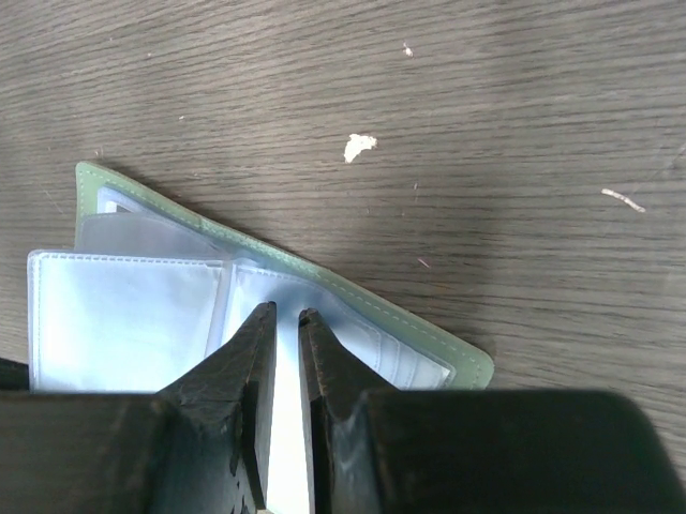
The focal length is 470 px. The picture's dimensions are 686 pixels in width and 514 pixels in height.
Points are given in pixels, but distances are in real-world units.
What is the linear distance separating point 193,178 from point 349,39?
2.73 inches

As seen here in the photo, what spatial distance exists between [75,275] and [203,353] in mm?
53

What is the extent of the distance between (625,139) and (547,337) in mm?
51

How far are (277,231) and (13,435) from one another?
0.12 meters

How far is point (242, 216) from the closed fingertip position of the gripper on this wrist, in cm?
3.7

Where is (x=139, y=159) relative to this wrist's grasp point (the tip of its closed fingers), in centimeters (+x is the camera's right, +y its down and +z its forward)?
(-5.6, -5.6, 1.5)

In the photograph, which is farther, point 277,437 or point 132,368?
point 277,437

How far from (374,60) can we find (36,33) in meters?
0.14

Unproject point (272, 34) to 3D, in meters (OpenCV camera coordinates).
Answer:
(-0.020, -0.063, 0.130)

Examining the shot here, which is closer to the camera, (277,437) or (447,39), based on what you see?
(447,39)

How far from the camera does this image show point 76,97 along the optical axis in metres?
0.17

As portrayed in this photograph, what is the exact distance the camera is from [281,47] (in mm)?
131

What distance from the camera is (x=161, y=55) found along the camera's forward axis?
0.15 m

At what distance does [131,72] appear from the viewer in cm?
15.3

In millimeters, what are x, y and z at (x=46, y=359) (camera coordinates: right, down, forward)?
(-91, 32, 133)

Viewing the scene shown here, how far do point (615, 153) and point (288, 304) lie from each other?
0.10m

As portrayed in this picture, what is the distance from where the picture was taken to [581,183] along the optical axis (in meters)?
0.11

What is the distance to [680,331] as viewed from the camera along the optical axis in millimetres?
114

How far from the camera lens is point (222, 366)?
0.301ft

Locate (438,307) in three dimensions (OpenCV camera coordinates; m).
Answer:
(0.027, 0.015, 0.135)

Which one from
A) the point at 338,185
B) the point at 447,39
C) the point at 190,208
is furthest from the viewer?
the point at 190,208

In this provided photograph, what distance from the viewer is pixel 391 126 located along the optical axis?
0.12 meters

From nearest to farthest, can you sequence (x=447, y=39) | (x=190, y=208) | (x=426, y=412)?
(x=426, y=412) < (x=447, y=39) < (x=190, y=208)

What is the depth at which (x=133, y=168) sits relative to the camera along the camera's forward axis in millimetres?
165

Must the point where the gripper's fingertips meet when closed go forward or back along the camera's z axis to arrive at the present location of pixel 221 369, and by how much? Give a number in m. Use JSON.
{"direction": "back", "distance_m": 0.058}

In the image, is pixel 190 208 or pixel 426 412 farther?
pixel 190 208

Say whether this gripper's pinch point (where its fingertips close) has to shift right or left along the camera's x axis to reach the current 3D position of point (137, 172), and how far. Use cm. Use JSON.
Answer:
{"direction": "left", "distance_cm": 5.8}
